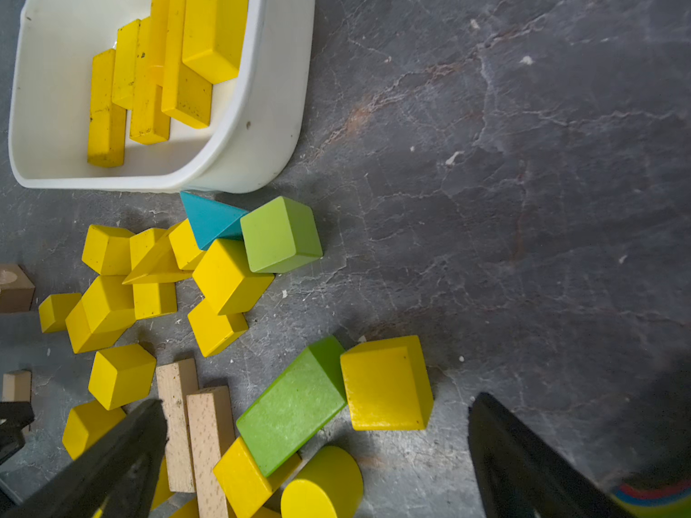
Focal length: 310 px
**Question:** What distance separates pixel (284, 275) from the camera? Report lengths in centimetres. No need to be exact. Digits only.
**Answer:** 18

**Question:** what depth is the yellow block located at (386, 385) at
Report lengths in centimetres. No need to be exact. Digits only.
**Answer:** 13

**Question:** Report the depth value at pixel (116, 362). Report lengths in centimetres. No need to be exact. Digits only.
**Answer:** 20

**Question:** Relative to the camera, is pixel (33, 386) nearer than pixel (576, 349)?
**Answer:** No

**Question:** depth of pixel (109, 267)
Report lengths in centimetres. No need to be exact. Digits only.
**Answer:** 21

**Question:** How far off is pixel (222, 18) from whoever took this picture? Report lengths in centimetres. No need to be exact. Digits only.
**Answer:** 18

